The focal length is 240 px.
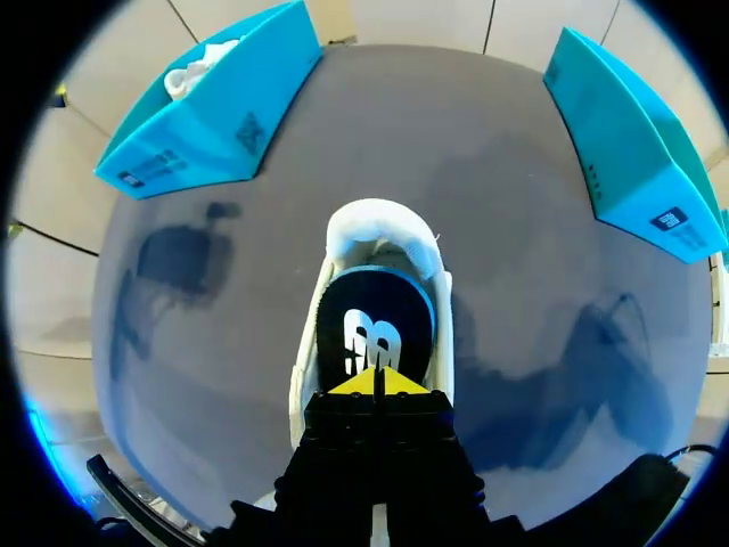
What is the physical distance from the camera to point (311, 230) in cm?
21.7

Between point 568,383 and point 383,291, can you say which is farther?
point 568,383

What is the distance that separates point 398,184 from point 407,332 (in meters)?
0.161

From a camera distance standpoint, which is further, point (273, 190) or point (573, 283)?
point (273, 190)

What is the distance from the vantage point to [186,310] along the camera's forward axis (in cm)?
21.8

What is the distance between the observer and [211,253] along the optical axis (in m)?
0.226

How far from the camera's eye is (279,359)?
0.650 feet

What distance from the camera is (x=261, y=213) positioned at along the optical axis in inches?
8.93

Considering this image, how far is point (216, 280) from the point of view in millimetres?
219

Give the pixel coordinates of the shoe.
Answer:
[381,239]

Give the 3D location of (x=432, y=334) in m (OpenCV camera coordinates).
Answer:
(0.024, 0.025, 0.108)

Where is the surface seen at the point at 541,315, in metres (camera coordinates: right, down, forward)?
(0.148, 0.032, 0.183)

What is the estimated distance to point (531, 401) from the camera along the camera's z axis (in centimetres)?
17.0

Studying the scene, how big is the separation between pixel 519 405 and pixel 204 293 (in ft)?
1.131

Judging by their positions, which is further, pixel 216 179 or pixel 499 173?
pixel 216 179

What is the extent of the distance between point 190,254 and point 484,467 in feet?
1.327

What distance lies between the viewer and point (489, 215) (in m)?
0.204

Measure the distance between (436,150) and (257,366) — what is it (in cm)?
28.2
